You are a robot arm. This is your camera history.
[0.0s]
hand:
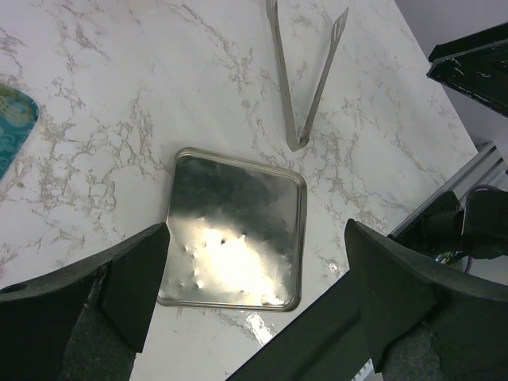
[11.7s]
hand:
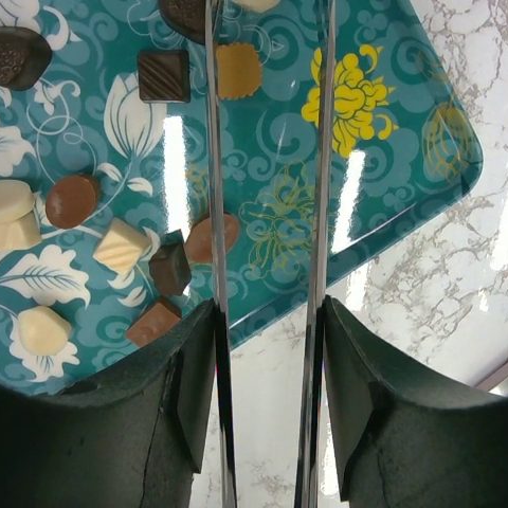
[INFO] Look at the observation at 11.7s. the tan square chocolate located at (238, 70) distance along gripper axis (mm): 128
